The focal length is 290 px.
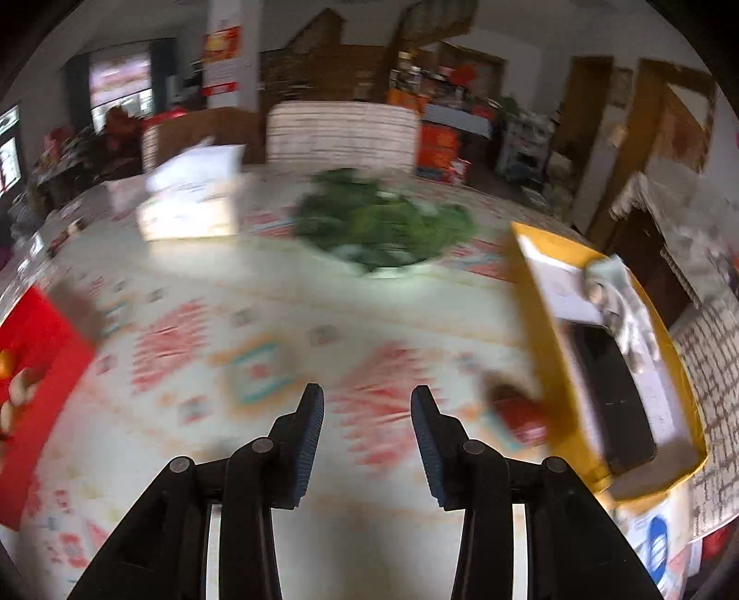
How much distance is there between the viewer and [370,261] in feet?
0.764

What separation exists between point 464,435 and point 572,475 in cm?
4.0

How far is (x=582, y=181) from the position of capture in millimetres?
1957

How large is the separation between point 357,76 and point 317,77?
50.0 centimetres

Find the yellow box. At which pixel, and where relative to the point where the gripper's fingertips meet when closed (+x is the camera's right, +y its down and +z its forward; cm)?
(545, 346), offset (14.7, -1.4, 7.0)

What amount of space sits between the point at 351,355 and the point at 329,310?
4.8 cm

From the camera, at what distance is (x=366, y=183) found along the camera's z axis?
0.291 metres

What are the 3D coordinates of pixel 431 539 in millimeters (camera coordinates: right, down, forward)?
(37, 124, 121)

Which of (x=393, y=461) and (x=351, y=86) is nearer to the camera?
(x=393, y=461)

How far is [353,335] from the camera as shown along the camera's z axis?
0.218 meters

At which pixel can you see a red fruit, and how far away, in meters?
(520, 413), 0.157 meters

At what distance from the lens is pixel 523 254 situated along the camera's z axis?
0.262 m

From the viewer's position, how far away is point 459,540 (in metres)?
0.119

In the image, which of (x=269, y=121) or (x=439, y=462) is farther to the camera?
(x=269, y=121)

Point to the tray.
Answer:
(42, 351)

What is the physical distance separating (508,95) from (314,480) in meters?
4.835

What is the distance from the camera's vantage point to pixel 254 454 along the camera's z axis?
0.068 meters

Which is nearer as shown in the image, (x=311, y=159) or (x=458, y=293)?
(x=458, y=293)

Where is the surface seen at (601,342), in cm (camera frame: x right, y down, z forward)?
(24.9, 2.5, 22.1)

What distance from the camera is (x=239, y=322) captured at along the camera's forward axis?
215mm
